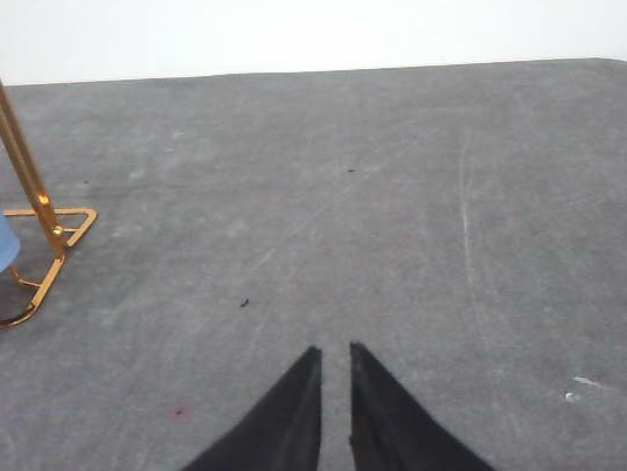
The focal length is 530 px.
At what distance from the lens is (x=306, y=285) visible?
0.319 metres

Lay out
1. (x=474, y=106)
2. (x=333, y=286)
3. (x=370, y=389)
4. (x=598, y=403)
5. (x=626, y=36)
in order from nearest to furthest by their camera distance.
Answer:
(x=370, y=389), (x=598, y=403), (x=333, y=286), (x=474, y=106), (x=626, y=36)

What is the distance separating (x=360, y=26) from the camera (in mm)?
637

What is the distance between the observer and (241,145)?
495 millimetres

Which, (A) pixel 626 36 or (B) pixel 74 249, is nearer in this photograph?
(B) pixel 74 249

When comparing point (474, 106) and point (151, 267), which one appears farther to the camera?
point (474, 106)

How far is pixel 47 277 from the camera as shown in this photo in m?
0.336

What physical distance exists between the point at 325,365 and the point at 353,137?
0.282 meters

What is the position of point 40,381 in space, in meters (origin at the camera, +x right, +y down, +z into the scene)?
(-0.136, 0.073, 0.269)

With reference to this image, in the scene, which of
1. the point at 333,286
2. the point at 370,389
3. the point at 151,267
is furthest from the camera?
the point at 151,267

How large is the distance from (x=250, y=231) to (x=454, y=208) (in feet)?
0.487

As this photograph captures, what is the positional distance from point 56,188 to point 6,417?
236 mm

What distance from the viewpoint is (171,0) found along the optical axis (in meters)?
0.628

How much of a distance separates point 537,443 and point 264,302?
159mm

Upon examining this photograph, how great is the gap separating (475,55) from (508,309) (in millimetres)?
455

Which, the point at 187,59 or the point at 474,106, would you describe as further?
the point at 187,59

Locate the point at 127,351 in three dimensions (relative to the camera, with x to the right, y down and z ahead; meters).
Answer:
(-0.097, 0.061, 0.283)

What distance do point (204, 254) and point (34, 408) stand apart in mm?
133

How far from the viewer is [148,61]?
2.197 feet

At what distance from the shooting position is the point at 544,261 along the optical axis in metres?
0.324

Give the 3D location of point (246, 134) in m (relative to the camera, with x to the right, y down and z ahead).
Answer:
(-0.064, -0.097, 0.514)

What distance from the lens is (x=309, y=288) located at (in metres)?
0.317

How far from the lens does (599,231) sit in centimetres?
34.6
